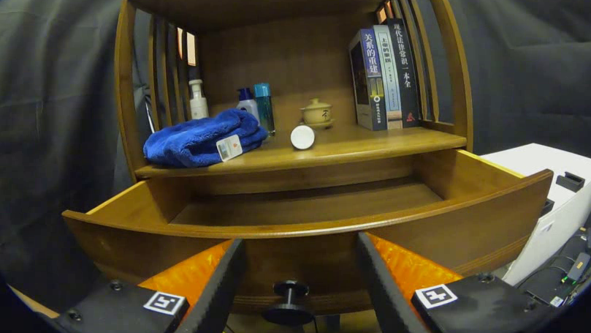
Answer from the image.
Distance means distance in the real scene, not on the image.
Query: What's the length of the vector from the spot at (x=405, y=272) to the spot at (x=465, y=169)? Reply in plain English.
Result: 27.8 centimeters or so.
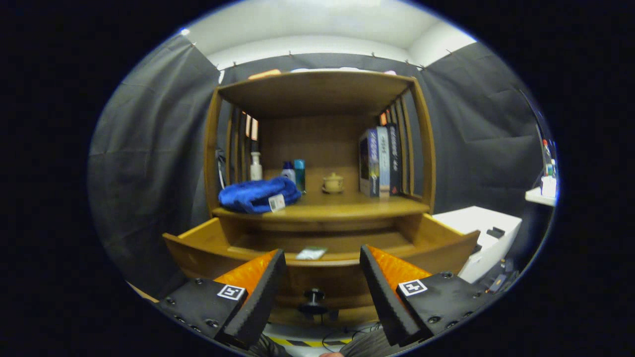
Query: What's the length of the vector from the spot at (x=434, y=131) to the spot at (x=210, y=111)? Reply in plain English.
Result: 142.1 centimeters or so.
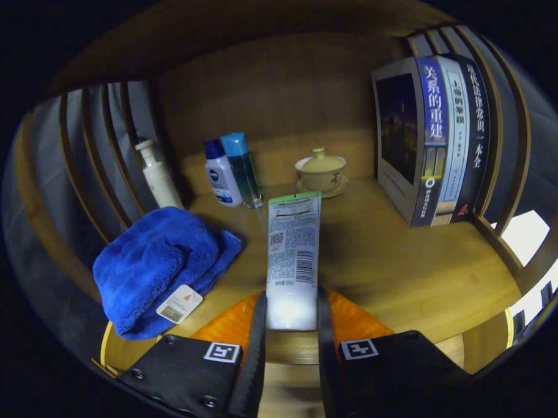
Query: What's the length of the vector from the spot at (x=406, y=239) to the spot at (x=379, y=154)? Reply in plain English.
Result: 19.6 centimeters or so.
